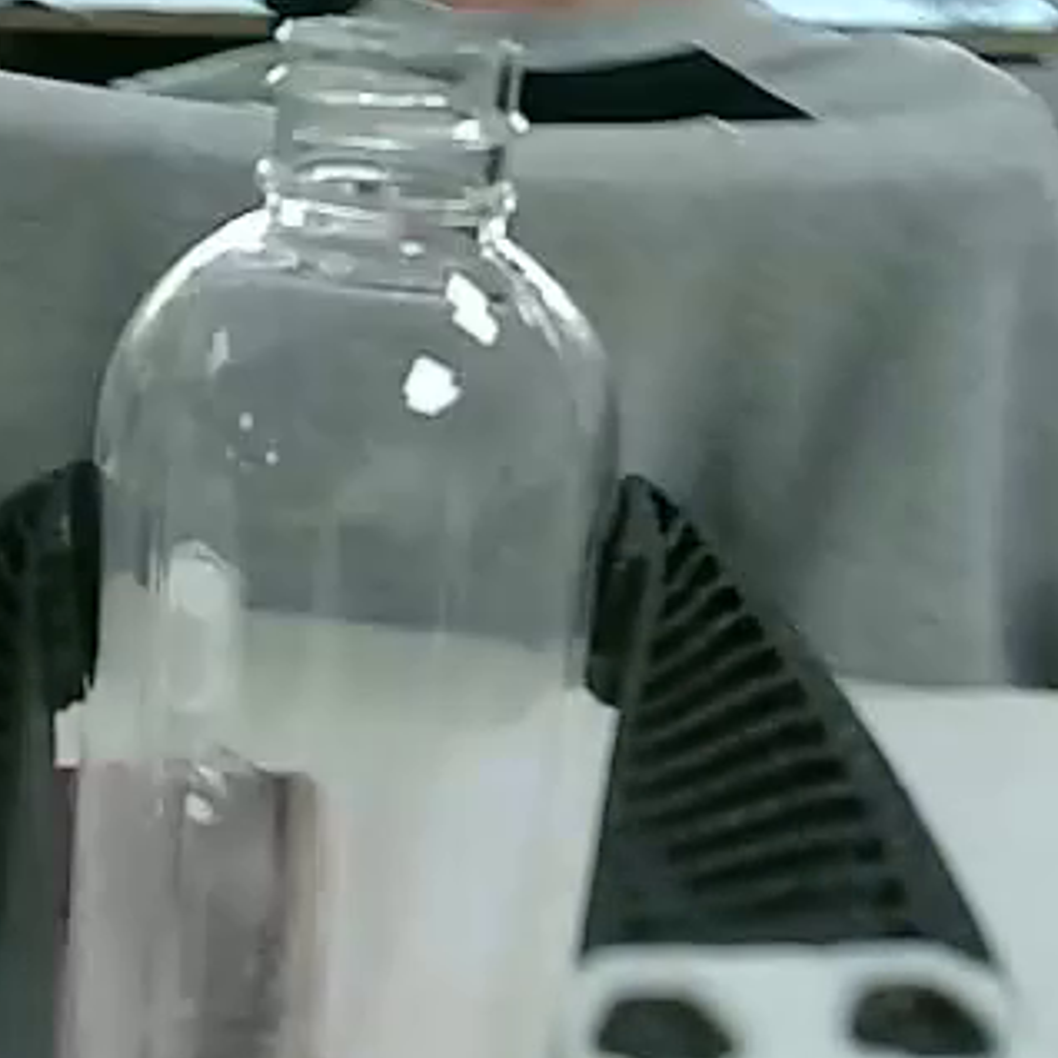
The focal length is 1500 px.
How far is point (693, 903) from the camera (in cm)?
9.1
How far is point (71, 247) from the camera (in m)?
0.520
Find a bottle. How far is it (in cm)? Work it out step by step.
Position in the image: (360, 474)
Edge pixels: (105, 581), (584, 608)
Size in the image = √((584 - 105)² + (608 - 581)²) = 480 px
Real size ≈ 4.2 cm
Distance = focal length · real size / size in the image = 1500 · 4.2 / 480 = 13.1 cm
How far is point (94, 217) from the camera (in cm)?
51.4
